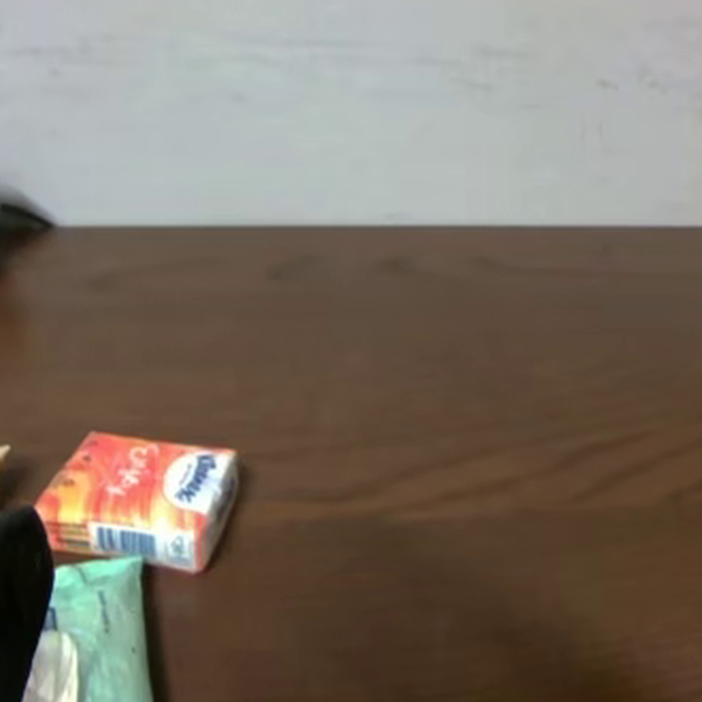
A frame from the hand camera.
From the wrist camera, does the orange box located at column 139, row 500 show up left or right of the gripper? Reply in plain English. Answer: Left, that's it.
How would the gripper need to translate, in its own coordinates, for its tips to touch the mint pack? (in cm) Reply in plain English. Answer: Move 10.1cm left, 12.8cm down and 10.0cm forward.
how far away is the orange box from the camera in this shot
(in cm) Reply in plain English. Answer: I'd say 29.1cm.
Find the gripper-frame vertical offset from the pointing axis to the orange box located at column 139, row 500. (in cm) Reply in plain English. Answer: It's 12.0cm down in the gripper's frame.
